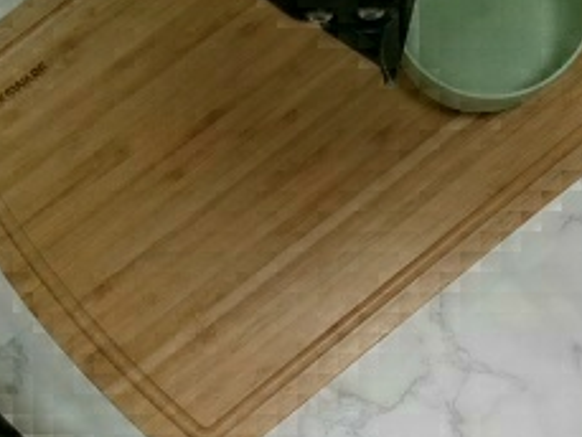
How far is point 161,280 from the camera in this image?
46.8 cm

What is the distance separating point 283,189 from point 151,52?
0.382 feet

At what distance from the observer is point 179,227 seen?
0.471 meters

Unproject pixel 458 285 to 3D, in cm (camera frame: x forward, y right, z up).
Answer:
(47.2, 10.2, -4.1)

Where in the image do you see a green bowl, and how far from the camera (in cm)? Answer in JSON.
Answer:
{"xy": [501, 8], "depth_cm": 47.1}

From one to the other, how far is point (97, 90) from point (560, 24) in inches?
11.08

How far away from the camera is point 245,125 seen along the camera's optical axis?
1.562ft

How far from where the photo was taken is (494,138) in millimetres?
467

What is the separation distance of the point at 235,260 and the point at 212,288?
0.069 ft

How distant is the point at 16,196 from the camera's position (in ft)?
1.572

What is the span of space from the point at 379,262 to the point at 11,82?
0.247 metres

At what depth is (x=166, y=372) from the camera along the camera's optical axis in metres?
0.462

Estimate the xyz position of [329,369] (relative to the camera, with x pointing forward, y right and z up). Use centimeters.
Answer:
(45.5, 2.2, -8.8)

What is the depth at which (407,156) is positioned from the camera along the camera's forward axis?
0.468 metres

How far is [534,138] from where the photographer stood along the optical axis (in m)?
0.466
